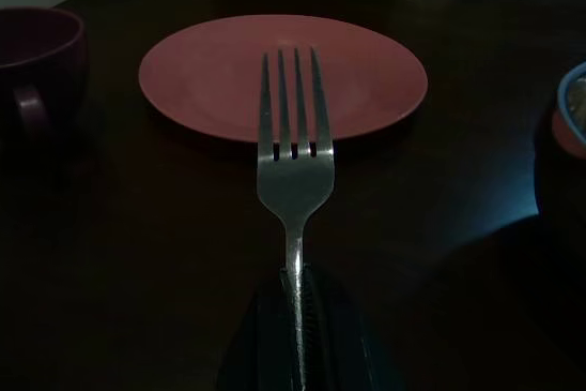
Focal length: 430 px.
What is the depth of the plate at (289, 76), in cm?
31.8
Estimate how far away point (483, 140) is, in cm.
28.8
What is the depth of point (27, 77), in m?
0.224
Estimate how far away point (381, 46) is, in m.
0.367
